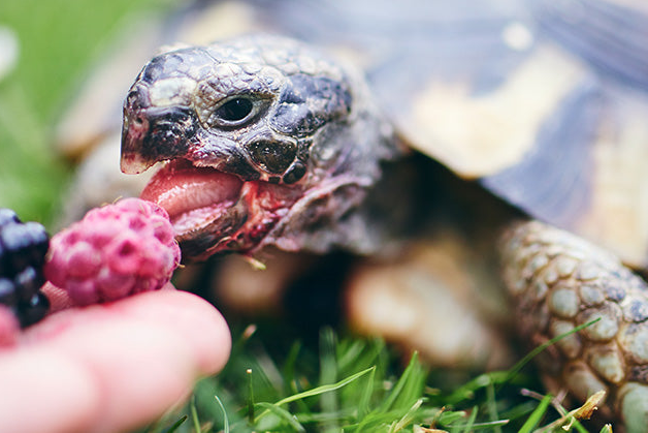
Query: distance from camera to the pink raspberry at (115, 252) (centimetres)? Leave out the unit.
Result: 15.5
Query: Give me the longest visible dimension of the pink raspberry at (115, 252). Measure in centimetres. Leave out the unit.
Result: 2.1
